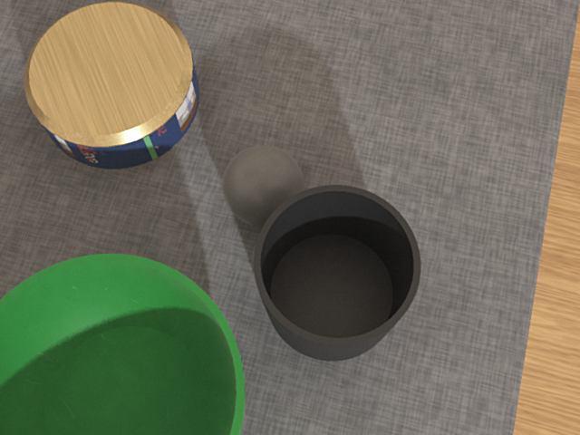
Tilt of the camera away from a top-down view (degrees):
20
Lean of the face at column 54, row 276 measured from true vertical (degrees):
3
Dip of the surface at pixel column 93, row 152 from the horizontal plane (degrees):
90
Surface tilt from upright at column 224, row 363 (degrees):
23
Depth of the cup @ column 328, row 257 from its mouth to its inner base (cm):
5.0
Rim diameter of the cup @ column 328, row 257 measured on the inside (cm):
6.3
